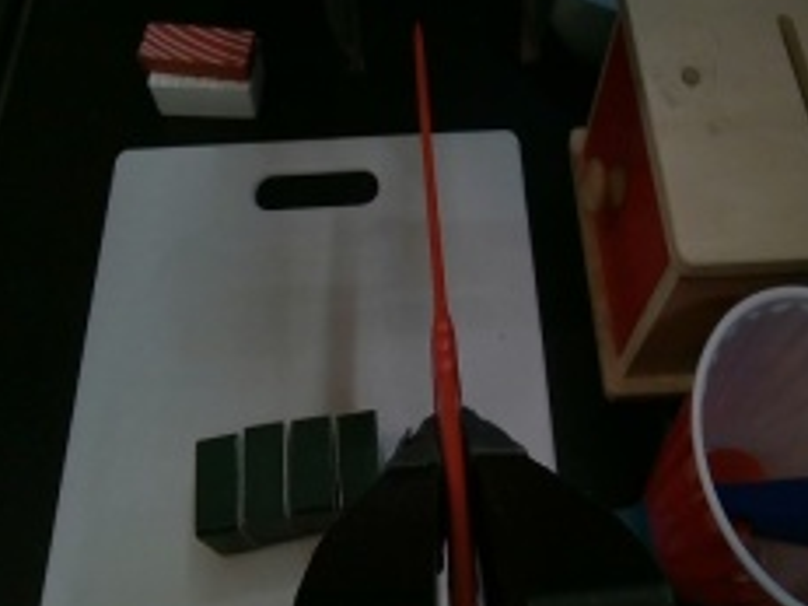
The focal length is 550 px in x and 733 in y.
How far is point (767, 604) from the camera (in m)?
0.196
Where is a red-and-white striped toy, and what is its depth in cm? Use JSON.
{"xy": [197, 61], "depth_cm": 37.0}
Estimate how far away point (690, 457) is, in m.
0.209
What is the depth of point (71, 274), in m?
0.351
